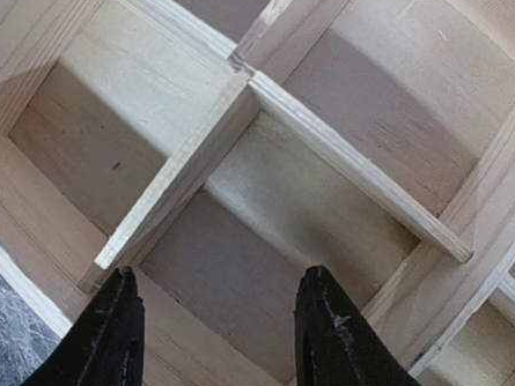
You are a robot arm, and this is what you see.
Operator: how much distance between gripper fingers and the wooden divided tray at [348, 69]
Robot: 3.4 in
